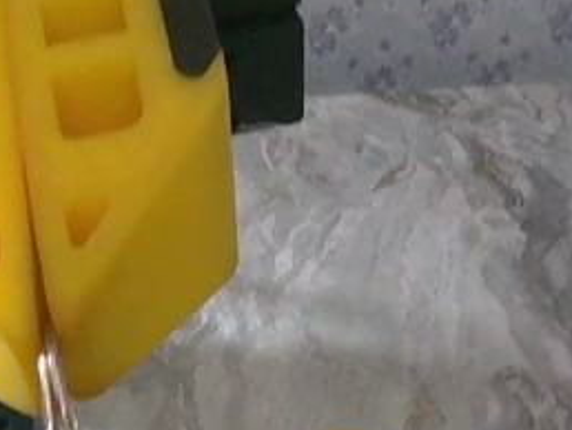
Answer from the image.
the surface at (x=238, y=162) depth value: 67.5 cm
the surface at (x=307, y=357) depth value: 54.0 cm
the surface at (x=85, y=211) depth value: 9.3 cm
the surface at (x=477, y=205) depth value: 66.6 cm
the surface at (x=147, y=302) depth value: 9.9 cm
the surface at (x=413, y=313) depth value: 57.7 cm
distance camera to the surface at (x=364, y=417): 51.3 cm
